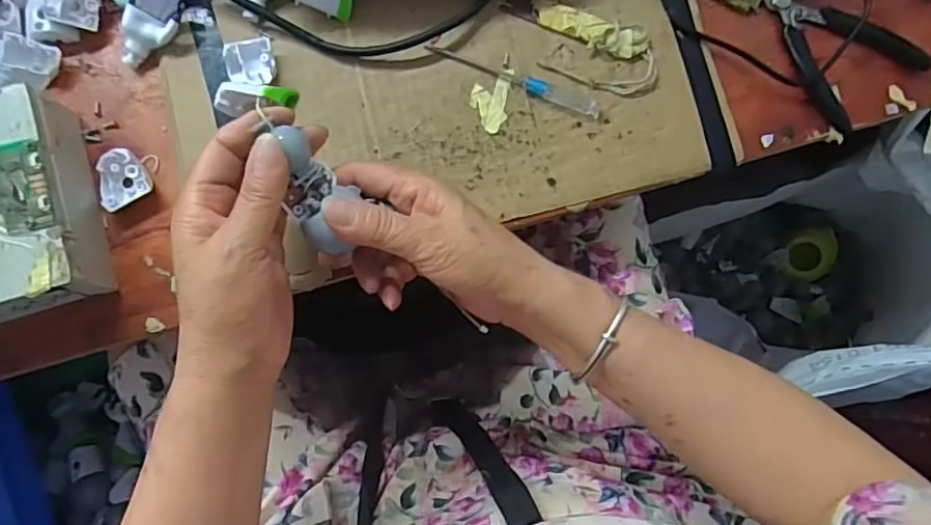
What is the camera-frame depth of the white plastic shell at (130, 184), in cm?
37.2
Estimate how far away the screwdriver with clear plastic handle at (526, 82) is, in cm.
39.6
